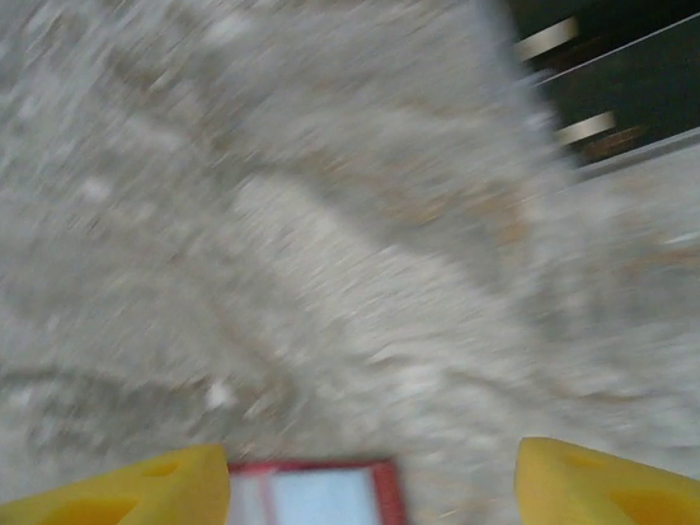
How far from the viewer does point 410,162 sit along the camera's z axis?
23.9cm

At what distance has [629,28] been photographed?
0.150 metres

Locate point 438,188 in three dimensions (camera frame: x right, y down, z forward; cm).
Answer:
(4.2, -3.4, 23.2)

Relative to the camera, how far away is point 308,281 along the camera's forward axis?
27.0 cm

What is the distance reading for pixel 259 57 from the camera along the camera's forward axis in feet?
0.938

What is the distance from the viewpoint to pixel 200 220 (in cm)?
31.1

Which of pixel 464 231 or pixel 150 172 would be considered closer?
pixel 464 231

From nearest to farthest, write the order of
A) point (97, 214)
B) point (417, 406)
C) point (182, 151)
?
point (417, 406) < point (182, 151) < point (97, 214)

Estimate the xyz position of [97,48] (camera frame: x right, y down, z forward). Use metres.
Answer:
(-0.180, -0.152, 0.360)

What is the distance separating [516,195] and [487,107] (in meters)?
0.042

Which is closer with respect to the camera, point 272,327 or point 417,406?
point 417,406

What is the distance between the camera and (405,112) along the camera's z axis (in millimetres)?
241

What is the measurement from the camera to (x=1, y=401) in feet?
1.415

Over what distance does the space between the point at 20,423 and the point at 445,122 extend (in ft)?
1.379

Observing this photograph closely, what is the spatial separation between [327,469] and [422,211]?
0.145 m

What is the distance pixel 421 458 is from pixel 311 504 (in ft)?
0.243

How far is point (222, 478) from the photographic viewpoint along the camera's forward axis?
93mm

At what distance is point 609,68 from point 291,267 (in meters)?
0.178

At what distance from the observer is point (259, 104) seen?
28.6 cm

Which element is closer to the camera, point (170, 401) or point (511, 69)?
point (511, 69)

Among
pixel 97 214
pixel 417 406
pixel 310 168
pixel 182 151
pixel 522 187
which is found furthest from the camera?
pixel 97 214

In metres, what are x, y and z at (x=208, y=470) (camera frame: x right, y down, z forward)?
(-0.024, 0.036, 0.085)

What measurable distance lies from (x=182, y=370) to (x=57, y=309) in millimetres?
141
